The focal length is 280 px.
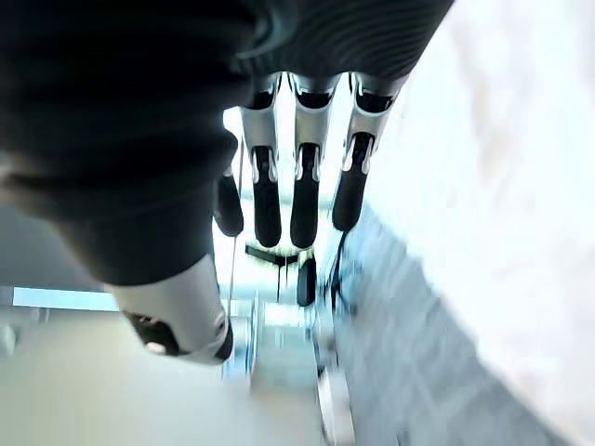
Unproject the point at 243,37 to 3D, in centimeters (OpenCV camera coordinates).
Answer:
(-0.9, -3.7, 5.2)

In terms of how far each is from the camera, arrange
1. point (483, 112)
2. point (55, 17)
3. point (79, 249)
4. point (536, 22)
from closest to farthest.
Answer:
point (55, 17)
point (79, 249)
point (536, 22)
point (483, 112)

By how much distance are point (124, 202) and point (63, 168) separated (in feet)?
0.033

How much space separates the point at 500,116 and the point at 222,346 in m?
0.371

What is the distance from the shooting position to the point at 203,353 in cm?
8.5

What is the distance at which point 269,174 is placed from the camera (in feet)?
0.460

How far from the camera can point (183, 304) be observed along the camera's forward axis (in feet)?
0.234

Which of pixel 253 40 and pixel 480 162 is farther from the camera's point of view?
pixel 480 162

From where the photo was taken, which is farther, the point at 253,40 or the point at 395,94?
the point at 395,94

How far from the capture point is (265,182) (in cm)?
14.5

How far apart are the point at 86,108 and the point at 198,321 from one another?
0.056 m

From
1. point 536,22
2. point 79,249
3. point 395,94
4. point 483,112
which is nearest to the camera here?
point 79,249

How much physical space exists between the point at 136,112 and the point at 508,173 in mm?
382

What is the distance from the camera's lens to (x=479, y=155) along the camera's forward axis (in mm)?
360

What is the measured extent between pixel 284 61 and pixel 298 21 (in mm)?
14

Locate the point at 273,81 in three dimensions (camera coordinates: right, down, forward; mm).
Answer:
(-6, -56, 103)

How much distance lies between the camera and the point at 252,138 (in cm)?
12.9

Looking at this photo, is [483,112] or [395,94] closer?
[395,94]

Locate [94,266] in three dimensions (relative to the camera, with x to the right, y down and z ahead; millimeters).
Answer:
(-42, 7, 60)

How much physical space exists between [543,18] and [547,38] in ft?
0.060

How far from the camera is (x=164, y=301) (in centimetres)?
6.8

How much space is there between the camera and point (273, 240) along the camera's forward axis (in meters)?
0.167

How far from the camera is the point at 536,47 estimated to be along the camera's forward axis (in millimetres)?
244
